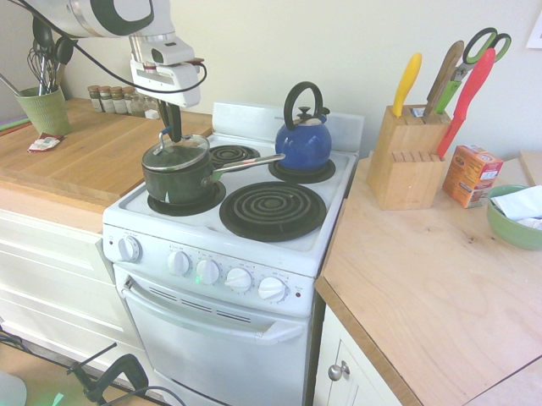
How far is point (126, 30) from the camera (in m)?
0.528
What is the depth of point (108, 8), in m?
0.490
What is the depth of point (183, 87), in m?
0.599
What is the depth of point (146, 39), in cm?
58.8
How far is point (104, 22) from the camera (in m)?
0.500
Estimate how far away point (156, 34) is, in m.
0.588
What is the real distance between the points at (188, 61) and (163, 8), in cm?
9.3
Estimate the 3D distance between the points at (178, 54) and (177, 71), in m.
0.029
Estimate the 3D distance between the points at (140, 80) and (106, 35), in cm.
16.6
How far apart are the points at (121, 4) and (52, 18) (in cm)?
13.0
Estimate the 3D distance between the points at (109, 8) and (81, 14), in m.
0.050
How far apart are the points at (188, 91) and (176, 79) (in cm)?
3.0
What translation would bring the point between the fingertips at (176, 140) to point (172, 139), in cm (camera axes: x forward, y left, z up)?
-1.0, 0.7, 0.0
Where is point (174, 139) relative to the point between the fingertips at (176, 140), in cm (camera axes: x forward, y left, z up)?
-1.5, -0.1, 0.1
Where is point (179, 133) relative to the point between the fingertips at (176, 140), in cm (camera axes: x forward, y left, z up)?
-1.5, -1.0, 1.4
